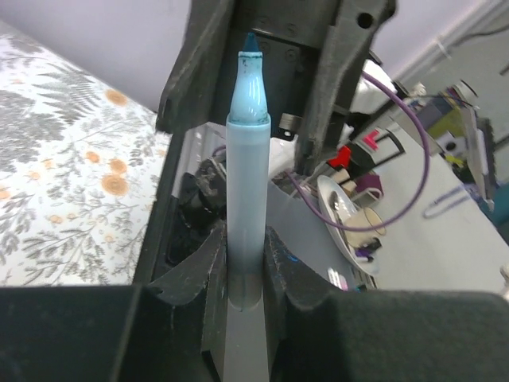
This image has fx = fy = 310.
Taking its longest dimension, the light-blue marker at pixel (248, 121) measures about 101 millimetres.
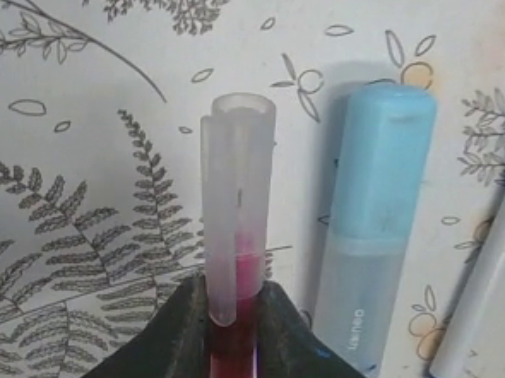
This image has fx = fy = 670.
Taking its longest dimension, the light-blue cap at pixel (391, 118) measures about 41 millimetres.
